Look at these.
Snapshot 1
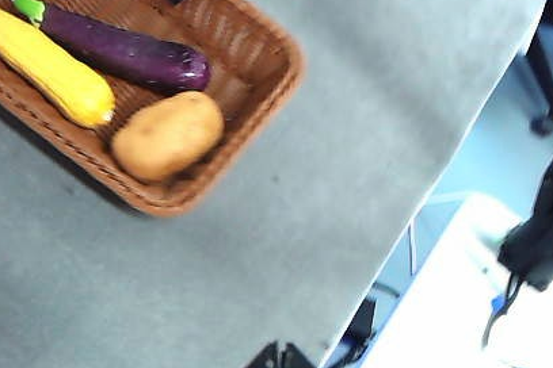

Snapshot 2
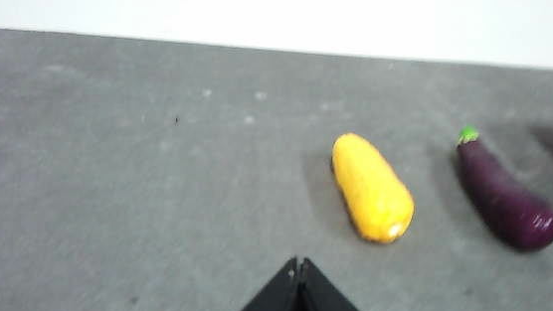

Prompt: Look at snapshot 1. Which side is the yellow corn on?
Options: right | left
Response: left

